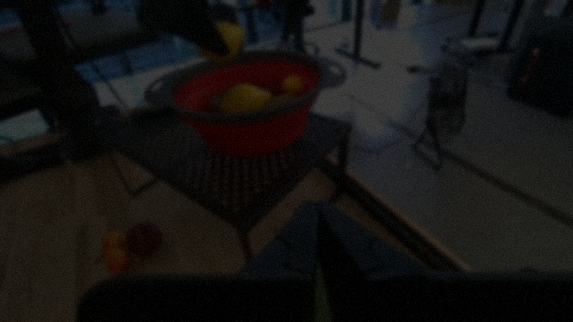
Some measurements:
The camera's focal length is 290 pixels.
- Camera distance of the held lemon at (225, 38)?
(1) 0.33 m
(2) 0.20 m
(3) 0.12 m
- (1)
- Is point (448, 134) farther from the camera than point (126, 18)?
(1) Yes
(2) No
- (1)
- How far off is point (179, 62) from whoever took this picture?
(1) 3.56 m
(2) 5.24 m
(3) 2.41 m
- (1)
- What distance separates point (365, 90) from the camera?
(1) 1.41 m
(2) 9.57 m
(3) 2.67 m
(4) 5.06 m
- (3)
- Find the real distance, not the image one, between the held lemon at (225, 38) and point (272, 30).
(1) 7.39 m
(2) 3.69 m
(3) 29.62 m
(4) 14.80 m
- (2)
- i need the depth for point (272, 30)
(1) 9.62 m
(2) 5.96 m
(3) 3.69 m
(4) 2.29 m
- (3)
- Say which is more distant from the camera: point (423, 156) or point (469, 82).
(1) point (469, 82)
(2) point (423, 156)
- (1)
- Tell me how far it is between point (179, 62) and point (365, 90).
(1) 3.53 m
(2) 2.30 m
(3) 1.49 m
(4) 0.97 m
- (2)
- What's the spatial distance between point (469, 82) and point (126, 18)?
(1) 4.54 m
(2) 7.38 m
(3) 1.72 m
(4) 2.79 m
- (4)
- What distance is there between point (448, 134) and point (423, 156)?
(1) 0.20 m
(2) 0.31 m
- (1)
